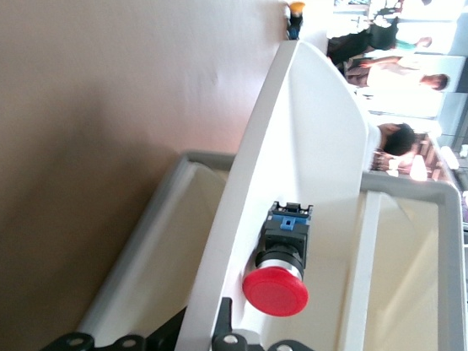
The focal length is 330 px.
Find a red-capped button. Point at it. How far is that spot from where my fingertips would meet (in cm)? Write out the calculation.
Where the fingertips would meet: at (207, 315), depth: about 16.4 cm
Red-capped button: at (271, 288), depth: about 18.4 cm
Ahead = object depth - fingertip depth = 18.4 - 16.4 = 2.0 cm
Right of the fingertips: about 3.5 cm
Down from the fingertips: about -0.8 cm
Straight-line distance = sqrt(ahead^2 + right^2 + down^2) = sqrt(2.0^2 + 3.5^2 + (-0.8)^2) = 4.1 cm
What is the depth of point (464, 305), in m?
0.24
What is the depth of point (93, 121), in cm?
25.4
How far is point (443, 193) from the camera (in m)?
0.31
